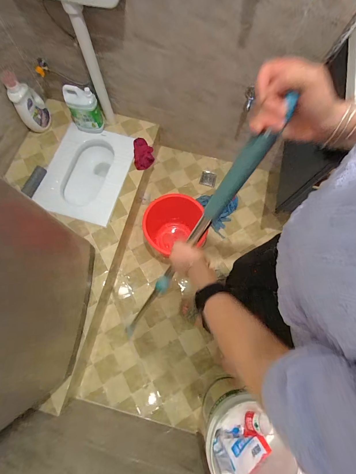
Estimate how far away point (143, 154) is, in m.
1.21
